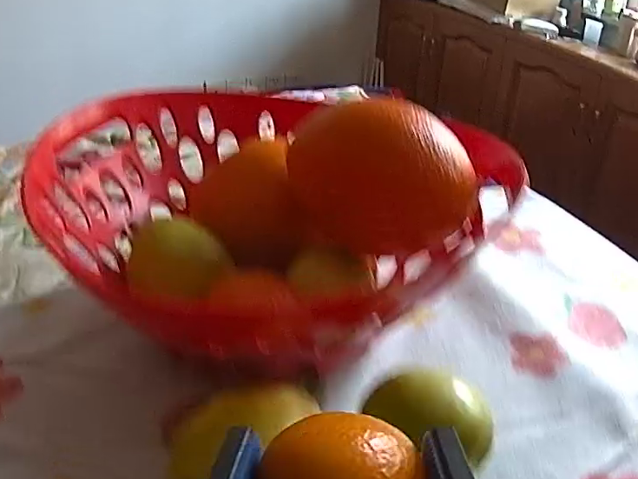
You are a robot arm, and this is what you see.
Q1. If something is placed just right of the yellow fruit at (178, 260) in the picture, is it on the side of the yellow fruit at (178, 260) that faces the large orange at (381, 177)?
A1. Yes.

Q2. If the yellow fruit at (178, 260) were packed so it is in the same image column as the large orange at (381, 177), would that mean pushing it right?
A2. Yes.

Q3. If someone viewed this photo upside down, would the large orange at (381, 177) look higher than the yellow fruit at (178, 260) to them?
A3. No.

